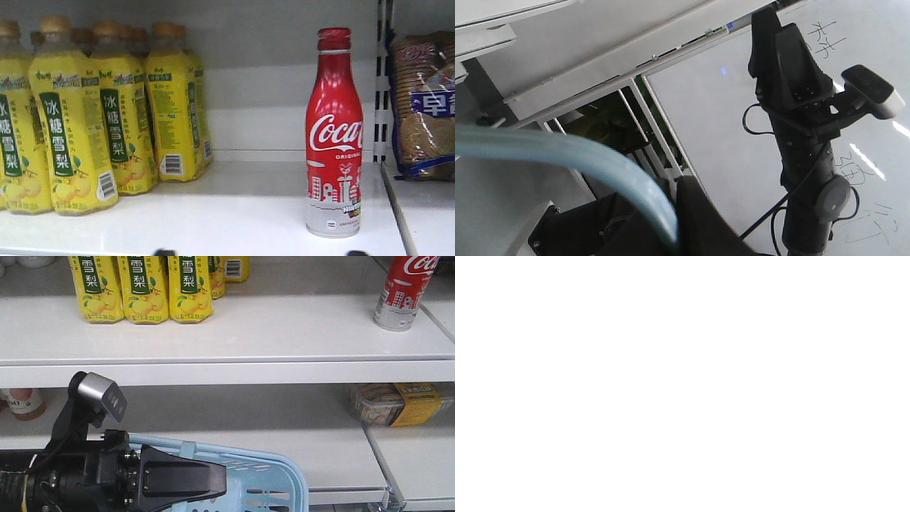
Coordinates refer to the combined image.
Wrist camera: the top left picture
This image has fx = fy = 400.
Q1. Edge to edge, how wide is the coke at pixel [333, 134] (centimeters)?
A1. 5.0 centimeters

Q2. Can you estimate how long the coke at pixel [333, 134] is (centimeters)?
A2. 18.1 centimeters

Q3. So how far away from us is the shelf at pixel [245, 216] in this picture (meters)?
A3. 0.423 meters

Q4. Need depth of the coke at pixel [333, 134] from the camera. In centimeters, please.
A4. 35.0 centimeters

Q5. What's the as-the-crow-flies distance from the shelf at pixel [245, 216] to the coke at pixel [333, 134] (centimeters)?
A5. 13.3 centimeters

